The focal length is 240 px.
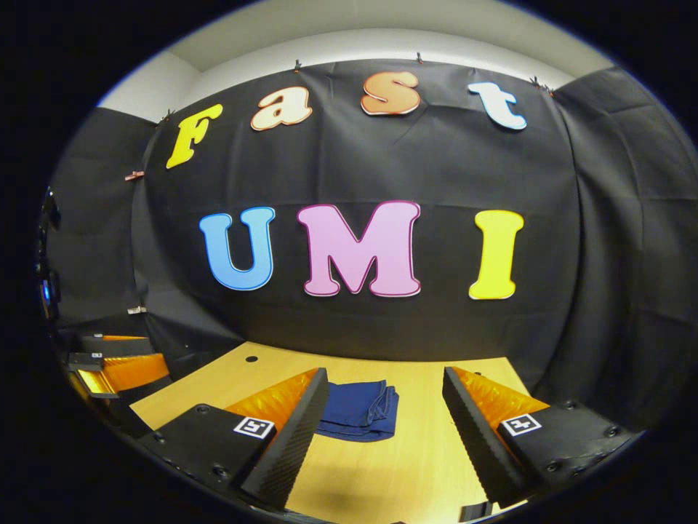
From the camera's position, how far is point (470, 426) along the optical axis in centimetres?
6.6

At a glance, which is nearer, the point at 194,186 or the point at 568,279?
the point at 568,279

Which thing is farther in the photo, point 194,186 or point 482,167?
point 194,186

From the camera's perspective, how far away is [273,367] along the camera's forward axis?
77.8 centimetres

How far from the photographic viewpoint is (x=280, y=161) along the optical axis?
704mm

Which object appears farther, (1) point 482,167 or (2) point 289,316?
(2) point 289,316

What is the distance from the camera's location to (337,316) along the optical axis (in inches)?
29.64

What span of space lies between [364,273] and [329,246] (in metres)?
0.145

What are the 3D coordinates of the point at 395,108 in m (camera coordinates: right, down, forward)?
(0.129, -0.565, 0.591)

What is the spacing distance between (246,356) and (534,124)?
1.524 metres

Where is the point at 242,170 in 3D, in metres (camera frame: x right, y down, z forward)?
(-0.404, -0.380, 0.740)

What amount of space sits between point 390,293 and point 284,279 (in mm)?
357

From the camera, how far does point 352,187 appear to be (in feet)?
2.205

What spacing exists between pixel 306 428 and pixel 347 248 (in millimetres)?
635

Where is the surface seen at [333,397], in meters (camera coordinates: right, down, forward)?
(-0.056, 0.425, 0.546)

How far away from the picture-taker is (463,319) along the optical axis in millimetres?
649

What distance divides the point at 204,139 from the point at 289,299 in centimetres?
90.4

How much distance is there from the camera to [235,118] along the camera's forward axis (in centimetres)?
72.3

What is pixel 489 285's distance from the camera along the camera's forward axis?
0.614 m

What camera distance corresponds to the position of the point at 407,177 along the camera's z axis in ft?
2.067

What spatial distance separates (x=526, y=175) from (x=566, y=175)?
0.603 feet
